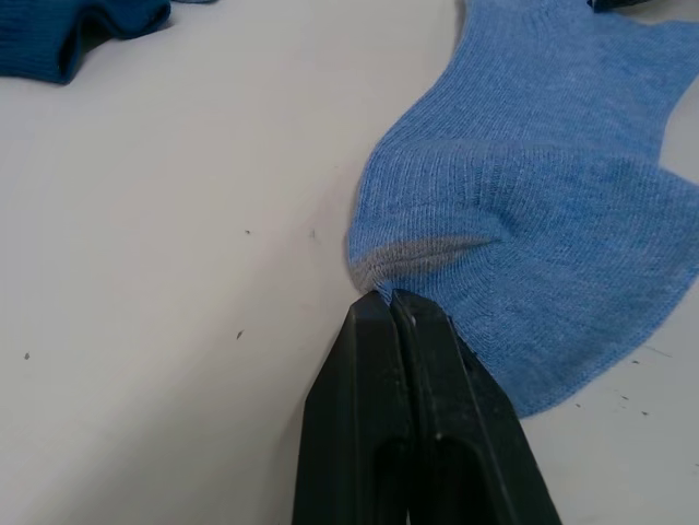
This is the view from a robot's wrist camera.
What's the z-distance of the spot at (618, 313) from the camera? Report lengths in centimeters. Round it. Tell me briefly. The spot at (618, 313) appears at a camera distance of 9 cm.
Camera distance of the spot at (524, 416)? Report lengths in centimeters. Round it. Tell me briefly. Measured from the camera, the spot at (524, 416) is 8 cm away.
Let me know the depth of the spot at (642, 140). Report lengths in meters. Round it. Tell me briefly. The z-distance from the camera to the spot at (642, 140) is 0.13 m.
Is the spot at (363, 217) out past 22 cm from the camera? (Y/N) N
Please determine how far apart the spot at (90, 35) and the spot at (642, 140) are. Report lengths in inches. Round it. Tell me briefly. As the crow flies, the spot at (90, 35) to the spot at (642, 140) is 8 in.
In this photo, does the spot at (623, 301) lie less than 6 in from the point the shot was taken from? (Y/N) Y
